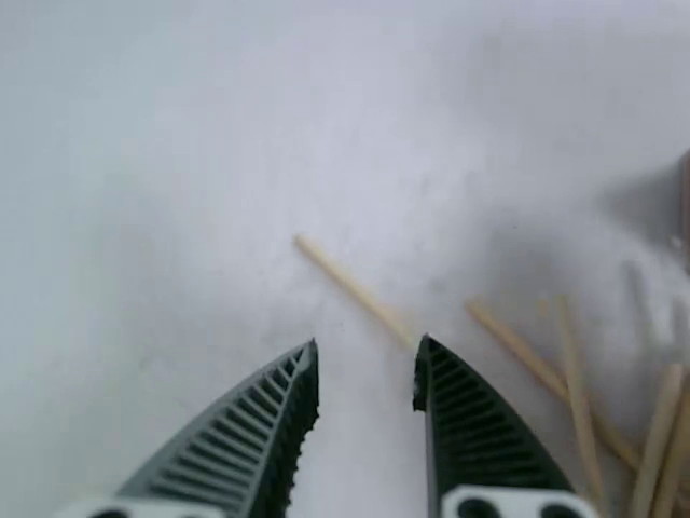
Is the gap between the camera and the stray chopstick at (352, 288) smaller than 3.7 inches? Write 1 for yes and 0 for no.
0

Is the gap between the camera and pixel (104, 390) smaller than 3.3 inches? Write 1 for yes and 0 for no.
0

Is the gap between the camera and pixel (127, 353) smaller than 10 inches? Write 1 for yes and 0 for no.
1

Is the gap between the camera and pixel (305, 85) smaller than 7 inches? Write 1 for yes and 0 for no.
0

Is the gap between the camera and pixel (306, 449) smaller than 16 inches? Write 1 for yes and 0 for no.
1

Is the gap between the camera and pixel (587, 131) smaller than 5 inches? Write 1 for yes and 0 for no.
0

